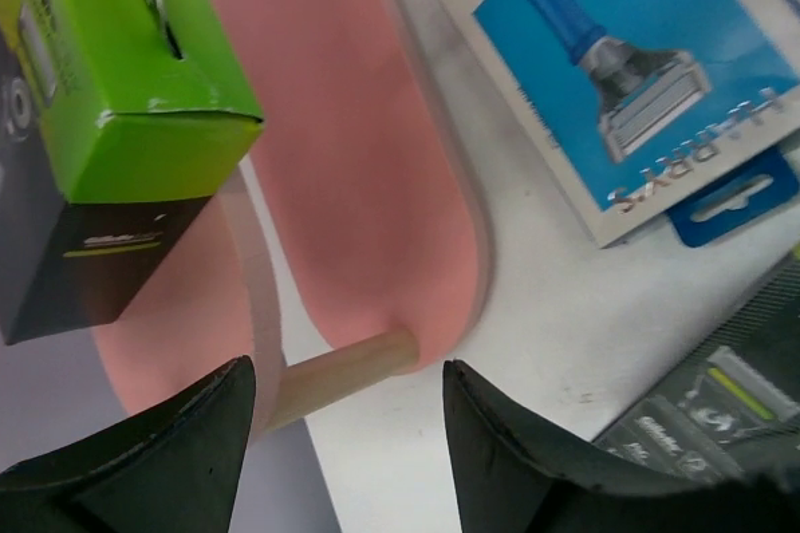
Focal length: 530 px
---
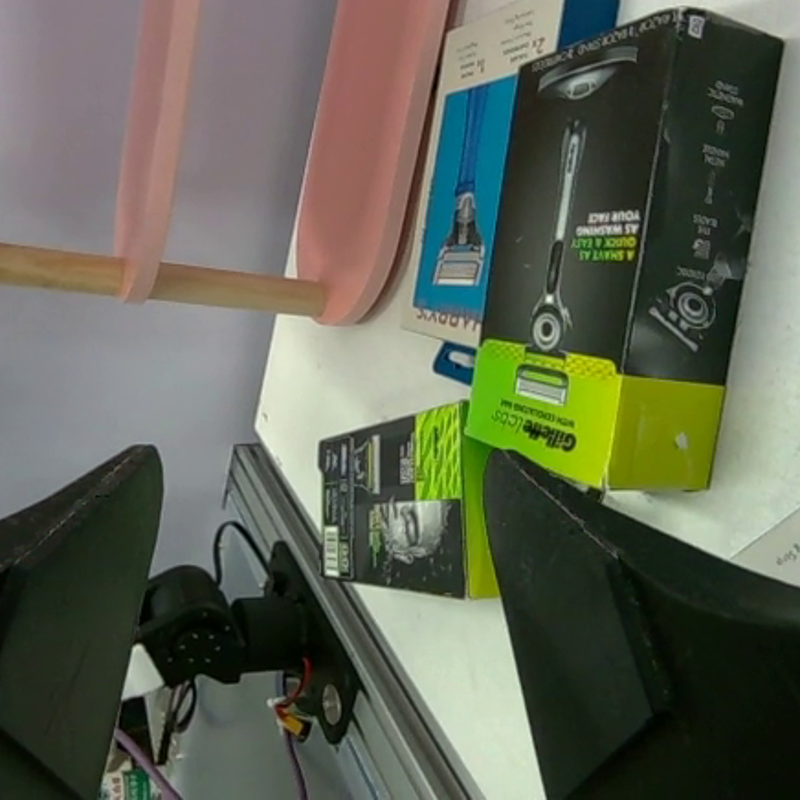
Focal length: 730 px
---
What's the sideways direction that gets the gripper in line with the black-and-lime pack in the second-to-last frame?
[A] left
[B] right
A
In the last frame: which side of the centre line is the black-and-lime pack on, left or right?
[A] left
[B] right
B
